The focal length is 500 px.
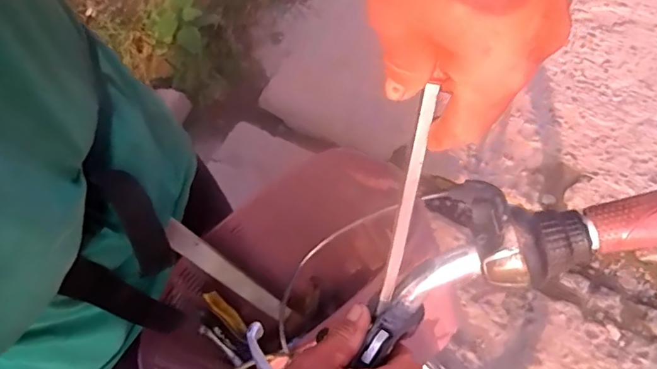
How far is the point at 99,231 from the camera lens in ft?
1.357

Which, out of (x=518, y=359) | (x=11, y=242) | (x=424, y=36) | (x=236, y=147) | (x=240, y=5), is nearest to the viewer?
(x=424, y=36)

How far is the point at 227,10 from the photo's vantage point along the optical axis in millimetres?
1960

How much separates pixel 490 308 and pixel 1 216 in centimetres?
135.5

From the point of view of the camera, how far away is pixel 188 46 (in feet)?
5.738

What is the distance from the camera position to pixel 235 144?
1.765m

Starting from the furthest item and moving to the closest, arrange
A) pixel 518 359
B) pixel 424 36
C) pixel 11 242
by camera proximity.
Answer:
pixel 518 359 → pixel 11 242 → pixel 424 36

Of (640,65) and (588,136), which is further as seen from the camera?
(640,65)

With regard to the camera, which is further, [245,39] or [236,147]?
[245,39]

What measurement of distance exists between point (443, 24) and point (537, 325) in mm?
1417

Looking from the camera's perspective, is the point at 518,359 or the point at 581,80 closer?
the point at 518,359

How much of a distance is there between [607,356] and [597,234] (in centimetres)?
126.9

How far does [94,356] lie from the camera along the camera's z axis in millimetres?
519

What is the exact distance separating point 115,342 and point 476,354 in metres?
1.065

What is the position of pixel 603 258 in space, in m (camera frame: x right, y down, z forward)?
(0.850, 0.229, 1.561)

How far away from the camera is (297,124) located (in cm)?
188.1

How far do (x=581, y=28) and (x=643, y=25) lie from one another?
30.3cm

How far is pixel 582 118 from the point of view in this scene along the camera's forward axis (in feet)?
6.006

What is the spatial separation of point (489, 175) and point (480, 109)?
1552 mm

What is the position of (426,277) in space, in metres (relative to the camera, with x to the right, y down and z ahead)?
(0.067, 0.064, 0.346)

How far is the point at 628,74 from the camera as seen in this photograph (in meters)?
1.962

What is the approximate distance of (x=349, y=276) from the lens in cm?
80.9

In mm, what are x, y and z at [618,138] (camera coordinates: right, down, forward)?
(1025, -164, 1780)
